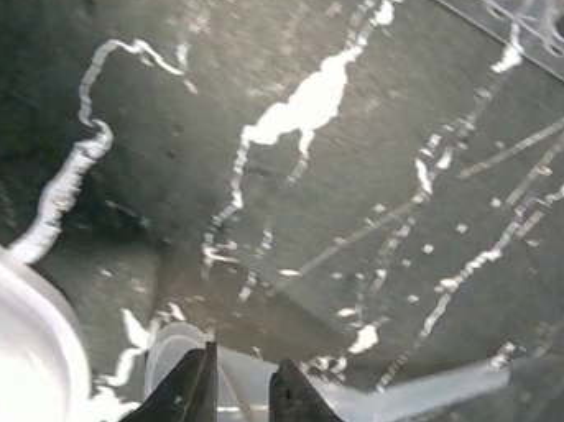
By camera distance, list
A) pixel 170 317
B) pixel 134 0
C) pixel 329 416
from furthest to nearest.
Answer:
1. pixel 170 317
2. pixel 134 0
3. pixel 329 416

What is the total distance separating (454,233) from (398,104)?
0.133 ft

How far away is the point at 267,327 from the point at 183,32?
7.8 centimetres

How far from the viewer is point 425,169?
0.608ft

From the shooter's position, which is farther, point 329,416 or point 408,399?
point 408,399

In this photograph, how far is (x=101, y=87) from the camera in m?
0.157

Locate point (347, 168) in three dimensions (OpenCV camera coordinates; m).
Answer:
(0.016, -0.010, 0.179)

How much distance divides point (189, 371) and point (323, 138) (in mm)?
69

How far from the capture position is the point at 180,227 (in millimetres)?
173

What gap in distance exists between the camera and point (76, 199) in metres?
0.164

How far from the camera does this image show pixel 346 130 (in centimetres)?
17.6

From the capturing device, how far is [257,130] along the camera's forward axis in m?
0.170

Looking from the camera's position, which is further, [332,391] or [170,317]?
[332,391]

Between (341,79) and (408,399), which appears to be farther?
(408,399)

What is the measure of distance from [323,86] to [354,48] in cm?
1.1

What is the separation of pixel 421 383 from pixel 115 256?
9.8 cm

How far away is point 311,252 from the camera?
7.26 inches

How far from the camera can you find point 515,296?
0.678ft

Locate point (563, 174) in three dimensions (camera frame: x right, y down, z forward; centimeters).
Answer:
(7.6, -0.9, 19.7)

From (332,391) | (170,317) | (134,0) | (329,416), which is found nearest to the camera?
(329,416)

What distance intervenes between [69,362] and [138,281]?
26mm

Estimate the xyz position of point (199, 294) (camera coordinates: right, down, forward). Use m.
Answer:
(-0.021, 0.022, 0.180)

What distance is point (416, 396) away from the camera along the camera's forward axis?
0.209 meters
